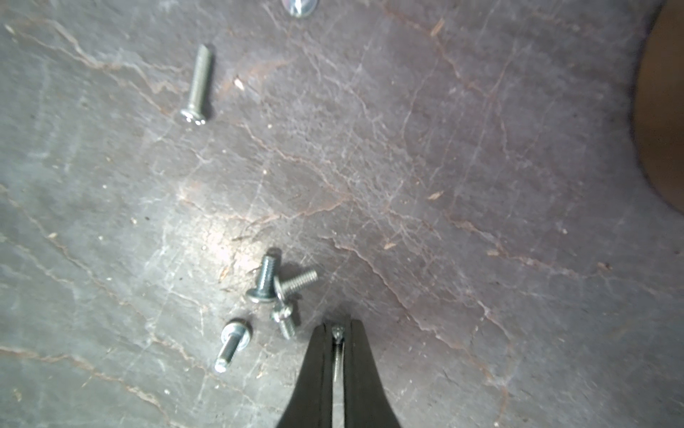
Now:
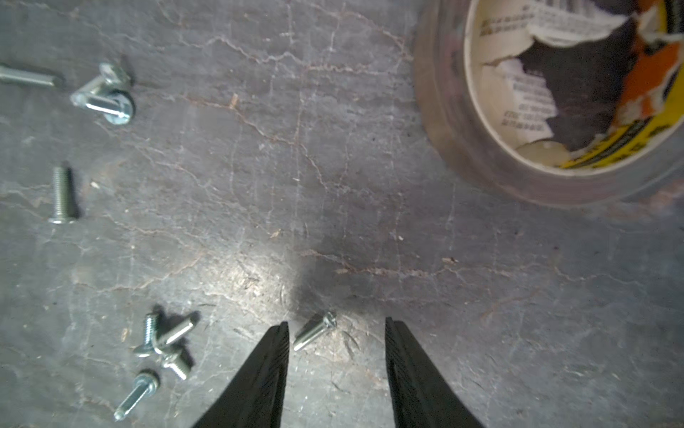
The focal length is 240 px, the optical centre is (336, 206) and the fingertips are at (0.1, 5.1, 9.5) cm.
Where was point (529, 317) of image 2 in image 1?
[658, 340]
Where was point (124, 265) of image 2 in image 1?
[248, 192]
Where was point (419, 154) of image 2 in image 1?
[614, 145]
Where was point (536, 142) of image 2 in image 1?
out of view
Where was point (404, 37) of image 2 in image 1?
[645, 8]
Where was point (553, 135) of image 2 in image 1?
out of view
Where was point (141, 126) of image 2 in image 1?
[318, 25]
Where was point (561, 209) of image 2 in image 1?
out of view
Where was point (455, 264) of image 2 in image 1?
[608, 271]
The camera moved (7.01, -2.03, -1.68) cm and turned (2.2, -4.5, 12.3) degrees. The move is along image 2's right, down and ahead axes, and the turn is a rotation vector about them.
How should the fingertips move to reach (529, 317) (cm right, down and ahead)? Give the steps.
In image 1: (658, 340)
Lens distortion: small
With the camera's turn undone = (658, 340) rotated by (-2.2, 4.5, -12.3) degrees = (751, 285)
Disparity in x = 751 - 529 = 222 px
Pixels from centre = 751 - 336 = 415 px
Depth = (focal length · move right - pixels from centre · move ahead) / disparity = (240 · 7.01 - 415 · (-1.68)) / 222 = (1682.4 - (-697.2)) / 222 = 2379.6 / 222 = 10.7 cm
Right of the camera ≈ 8.6 cm
Down from the camera ≈ 4.6 cm
Offset = (right, down, depth) - fingertips = (8.6, 4.6, 10.7) - (0.1, 5.1, 9.5) = (8.5, -0.5, 1.2) cm
Between the fingers? no
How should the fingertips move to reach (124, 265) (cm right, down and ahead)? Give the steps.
In image 1: (248, 192)
Lens distortion: small
With the camera's turn undone = (248, 192) rotated by (-2.2, 4.5, -12.3) degrees = (269, 218)
Disparity in x = 269 - 124 = 145 px
Pixels from centre = 269 - 336 = -67 px
Depth = (focal length · move right - pixels from centre · move ahead) / disparity = (240 · 7.01 - (-67) · (-1.68)) / 145 = (1682.4 - 112.56) / 145 = 1569.84 / 145 = 10.8 cm
Right of the camera ≈ -9.6 cm
Down from the camera ≈ 2.5 cm
Offset = (right, down, depth) - fingertips = (-9.6, 2.5, 10.8) - (0.1, 5.1, 9.5) = (-9.7, -2.6, 1.3) cm
Between the fingers? no
